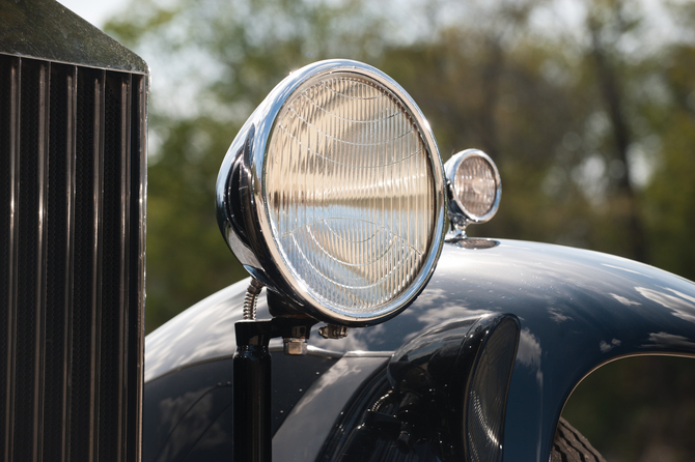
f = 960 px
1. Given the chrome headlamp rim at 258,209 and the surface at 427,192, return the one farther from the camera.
The surface at 427,192.
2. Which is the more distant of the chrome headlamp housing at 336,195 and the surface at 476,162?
The surface at 476,162.
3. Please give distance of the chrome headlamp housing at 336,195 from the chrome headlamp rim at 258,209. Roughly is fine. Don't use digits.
One hundred twenty-five millimetres.
